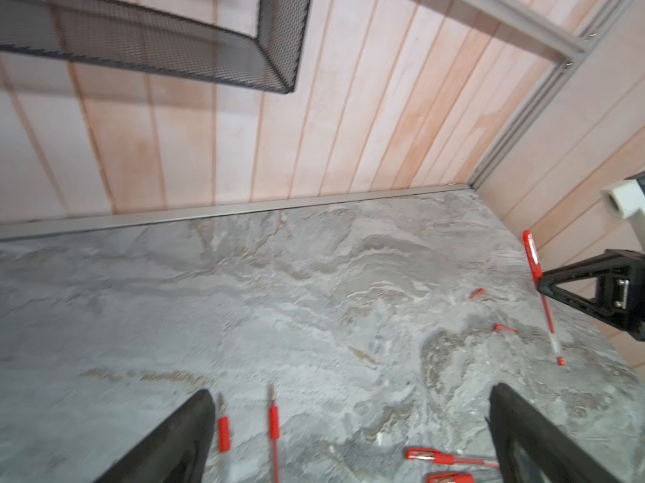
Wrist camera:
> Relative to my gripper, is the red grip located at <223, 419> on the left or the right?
For the red grip located at <223, 419>, it's left.
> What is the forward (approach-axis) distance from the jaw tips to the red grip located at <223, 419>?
0.120 m along the approach axis.
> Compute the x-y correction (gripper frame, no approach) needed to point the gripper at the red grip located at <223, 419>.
Shift 0.134 m to the left and 0.203 m down.
